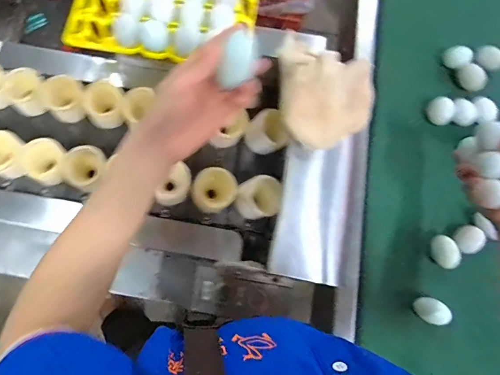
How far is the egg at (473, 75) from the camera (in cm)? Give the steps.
Opposite edges: (455, 76), (488, 76)
Physical span ≈ 6.7 cm
Apparent span = 488 - 455 = 33 px
Focal length ≈ 360 px
Depth = focal length · physical span / apparent span = 360 · 6.7 / 33 = 73.1 cm
